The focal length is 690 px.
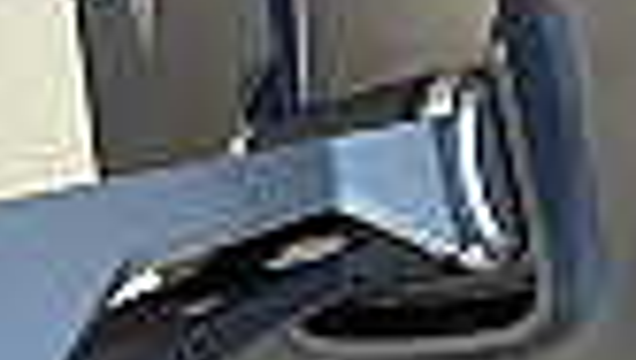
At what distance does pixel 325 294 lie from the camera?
0.305 meters

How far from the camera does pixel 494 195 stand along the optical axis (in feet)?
1.232

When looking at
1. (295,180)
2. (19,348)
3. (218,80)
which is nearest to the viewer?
(19,348)

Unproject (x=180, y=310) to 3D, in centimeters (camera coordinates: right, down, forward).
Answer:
(-5.0, 4.9, 27.0)

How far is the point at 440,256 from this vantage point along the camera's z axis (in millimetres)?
353

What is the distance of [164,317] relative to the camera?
10.30 inches

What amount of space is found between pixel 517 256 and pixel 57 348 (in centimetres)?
27.1

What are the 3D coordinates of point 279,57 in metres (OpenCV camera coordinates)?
(-0.027, -0.096, 0.558)

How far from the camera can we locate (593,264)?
38.7cm

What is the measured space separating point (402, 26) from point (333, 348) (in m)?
0.241

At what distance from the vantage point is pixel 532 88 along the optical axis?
39.2 cm

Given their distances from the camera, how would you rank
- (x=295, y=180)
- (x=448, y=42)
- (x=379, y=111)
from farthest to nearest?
(x=448, y=42), (x=379, y=111), (x=295, y=180)

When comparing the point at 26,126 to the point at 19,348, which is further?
the point at 26,126

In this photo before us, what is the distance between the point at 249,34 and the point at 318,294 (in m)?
0.316

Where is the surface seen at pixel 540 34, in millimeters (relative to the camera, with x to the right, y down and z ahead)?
(132, -87, 397)

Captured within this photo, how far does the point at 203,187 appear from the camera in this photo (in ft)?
0.797

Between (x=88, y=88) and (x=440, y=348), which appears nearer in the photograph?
(x=440, y=348)

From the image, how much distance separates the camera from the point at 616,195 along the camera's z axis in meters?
0.384

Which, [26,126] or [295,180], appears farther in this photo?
[26,126]

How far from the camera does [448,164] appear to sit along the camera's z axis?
0.354 meters

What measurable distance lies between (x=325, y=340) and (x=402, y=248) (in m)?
0.176

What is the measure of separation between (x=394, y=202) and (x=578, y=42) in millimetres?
169

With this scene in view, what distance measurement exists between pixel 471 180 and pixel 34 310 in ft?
0.745
